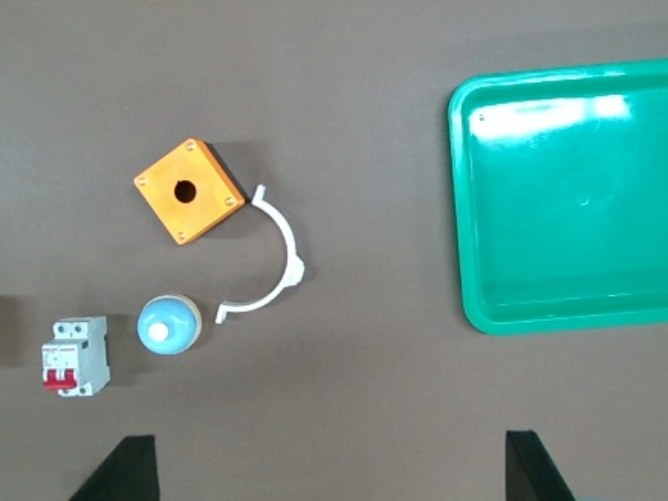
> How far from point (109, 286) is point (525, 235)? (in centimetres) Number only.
44.8
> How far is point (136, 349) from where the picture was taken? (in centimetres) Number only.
66.0
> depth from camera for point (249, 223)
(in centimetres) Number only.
63.4
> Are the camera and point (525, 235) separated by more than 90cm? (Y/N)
N
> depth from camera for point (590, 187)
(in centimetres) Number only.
60.1
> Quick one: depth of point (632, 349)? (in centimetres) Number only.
61.6
